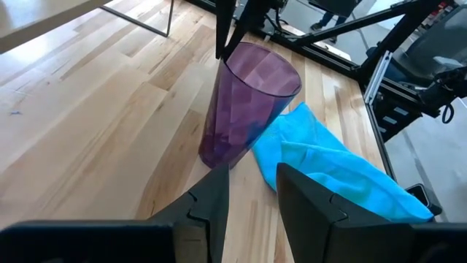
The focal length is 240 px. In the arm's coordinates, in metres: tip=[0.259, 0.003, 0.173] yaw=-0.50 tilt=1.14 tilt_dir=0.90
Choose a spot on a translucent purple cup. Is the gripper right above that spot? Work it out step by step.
Translucent purple cup: pixel (270, 79)
Spot straight below the gripper: below the picture
Error right in the picture ≈ 0.053 m
Error up in the picture ≈ 0.180 m
Picture right, in the arm's axes = (cos(yaw), sin(yaw)) = (cos(-0.50), sin(-0.50)) = (0.878, -0.479)
Picture up, in the arm's axes = (-sin(yaw), cos(yaw)) = (0.479, 0.878)
Move = error right × picture right + error up × picture up = 0.053 × (0.878, -0.479) + 0.180 × (0.479, 0.878) = (0.133, 0.133) m
Goal = tip + move = (0.259, 0.003) + (0.133, 0.133) = (0.392, 0.136) m
Distance to move = √(0.133² + 0.133²) = 0.188 m
Lined up (within 0.02 m)? 0.188 ≥ 0.02, so no
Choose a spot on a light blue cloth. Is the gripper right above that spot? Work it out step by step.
Light blue cloth: pixel (297, 142)
Spot straight below the gripper: below the picture
Error right in the picture ≈ 0.169 m
Error up in the picture ≈ 0.214 m
Picture right, in the arm's axes = (cos(yaw), sin(yaw)) = (cos(-0.50), sin(-0.50)) = (0.878, -0.479)
Picture up, in the arm's axes = (-sin(yaw), cos(yaw)) = (0.479, 0.878)
Move = error right × picture right + error up × picture up = 0.169 × (0.878, -0.479) + 0.214 × (0.479, 0.878) = (0.251, 0.107) m
Goal = tip + move = (0.259, 0.003) + (0.251, 0.107) = (0.510, 0.110) m
Distance to move = √(0.251² + 0.107²) = 0.273 m
Lined up (within 0.02 m)? 0.273 ≥ 0.02, so no
